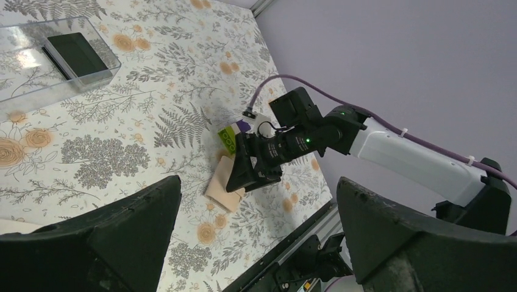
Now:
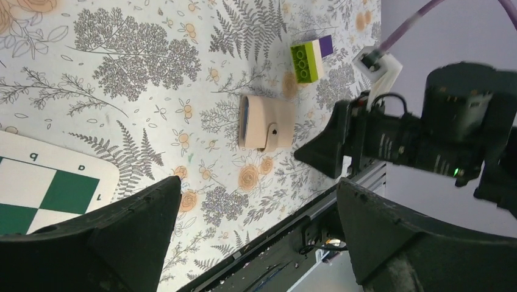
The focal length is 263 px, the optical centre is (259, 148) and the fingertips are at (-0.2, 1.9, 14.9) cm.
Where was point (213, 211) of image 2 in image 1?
[180, 265]
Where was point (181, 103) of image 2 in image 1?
[139, 184]
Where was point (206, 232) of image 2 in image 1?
[177, 284]
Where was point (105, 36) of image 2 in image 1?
[80, 152]
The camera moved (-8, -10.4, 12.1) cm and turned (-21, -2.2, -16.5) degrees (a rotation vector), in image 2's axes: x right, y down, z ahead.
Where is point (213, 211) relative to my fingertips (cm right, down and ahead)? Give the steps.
In image 1: (180, 265)
Lens distortion: small
Without the rotation = (180, 265) rotated by (21, 2.2, 16.5) degrees = (182, 139)
Shift in y = 139 - 211 = -72 px
Pixels from centre = 139 - 148 = -9 px
Depth = (focal length * move down - pixels from centre * move ahead) / shift = (263 * (-10.4) - (-9) * 12.1) / (-72) = (-2735.2 - (-108.9)) / (-72) = -2626.3 / (-72) = 36.5 cm
Right of the camera = (x - centre x) * depth / focal length = (213 - 259) * 36.5 / 263 = -6.4 cm
Down from the camera = (y - centre y) * depth / focal length = (211 - 148) * 36.5 / 263 = 8.7 cm
From the fingertips = (right, down, depth) - fingertips = (-6.4, 8.7, 36.5) - (-0.2, 1.9, 14.9) = (-6.2, 6.8, 21.6) cm
Is that point where the fingertips would close? no
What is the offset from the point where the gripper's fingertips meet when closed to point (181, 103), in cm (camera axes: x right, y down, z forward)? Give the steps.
In image 1: (139, 184)
Lens distortion: small
Without the rotation = (139, 184) rotated by (21, 2.2, 16.5) degrees = (155, 52)
Shift in y = 52 - 103 = -51 px
Pixels from centre = 52 - 148 = -96 px
Depth = (focal length * move down - pixels from centre * move ahead) / shift = (263 * (-10.4) - (-96) * 12.1) / (-51) = (-2735.2 - (-1161.6)) / (-51) = -1573.6 / (-51) = 30.9 cm
Right of the camera = (x - centre x) * depth / focal length = (181 - 259) * 30.9 / 263 = -9.2 cm
Down from the camera = (y - centre y) * depth / focal length = (103 - 148) * 30.9 / 263 = -5.3 cm
From the fingertips = (right, down, depth) - fingertips = (-9.2, -5.3, 30.9) - (-0.2, 1.9, 14.9) = (-9.0, -7.2, 16.0) cm
Is that point where the fingertips would close? no
